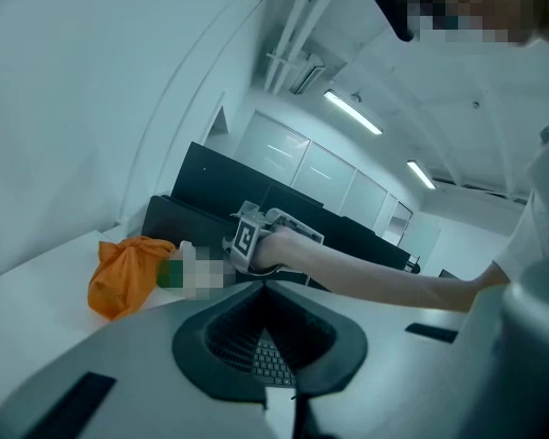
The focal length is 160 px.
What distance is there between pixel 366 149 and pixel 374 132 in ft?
2.989

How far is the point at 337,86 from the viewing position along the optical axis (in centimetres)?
241.5

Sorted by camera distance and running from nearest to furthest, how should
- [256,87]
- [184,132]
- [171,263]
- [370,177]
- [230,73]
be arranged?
[171,263], [184,132], [230,73], [256,87], [370,177]

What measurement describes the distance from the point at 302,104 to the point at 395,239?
4.341 metres

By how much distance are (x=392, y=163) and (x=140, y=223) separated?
15.720ft

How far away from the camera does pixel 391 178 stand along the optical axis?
3516 millimetres

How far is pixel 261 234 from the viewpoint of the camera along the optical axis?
0.222 m

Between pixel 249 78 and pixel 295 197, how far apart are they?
2.671 m

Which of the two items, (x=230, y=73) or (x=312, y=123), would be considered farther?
(x=312, y=123)

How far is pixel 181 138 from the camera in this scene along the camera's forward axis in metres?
0.943

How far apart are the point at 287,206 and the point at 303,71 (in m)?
2.761

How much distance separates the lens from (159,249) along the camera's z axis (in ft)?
1.184

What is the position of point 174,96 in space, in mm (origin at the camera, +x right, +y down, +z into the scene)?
(-521, -639, 602)

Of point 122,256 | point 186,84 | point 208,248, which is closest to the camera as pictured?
point 122,256

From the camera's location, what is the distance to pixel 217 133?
95.43 inches

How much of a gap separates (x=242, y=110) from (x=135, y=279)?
298.4 centimetres

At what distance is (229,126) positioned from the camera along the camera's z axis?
7.208ft

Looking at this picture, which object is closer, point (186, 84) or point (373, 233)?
point (373, 233)

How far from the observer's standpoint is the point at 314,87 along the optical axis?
8.447 feet

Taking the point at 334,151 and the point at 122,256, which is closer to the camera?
the point at 122,256

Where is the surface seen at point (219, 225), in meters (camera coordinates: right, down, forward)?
(-0.176, 0.022, 0.496)

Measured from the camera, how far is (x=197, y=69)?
634 millimetres

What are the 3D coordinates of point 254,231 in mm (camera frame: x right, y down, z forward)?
(-26, 15, 205)
